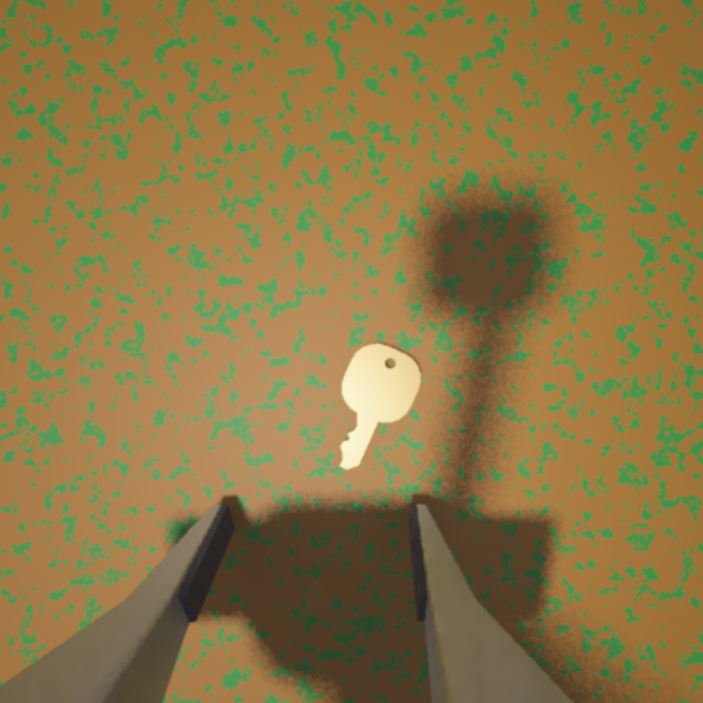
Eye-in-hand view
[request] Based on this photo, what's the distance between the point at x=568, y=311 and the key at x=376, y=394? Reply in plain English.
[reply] Close to 0.075m.
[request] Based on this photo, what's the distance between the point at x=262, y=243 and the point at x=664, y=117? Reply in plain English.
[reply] Approximately 0.148m.
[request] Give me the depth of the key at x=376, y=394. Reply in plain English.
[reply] Roughly 0.128m.
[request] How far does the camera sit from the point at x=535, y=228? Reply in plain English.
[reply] About 0.129m.
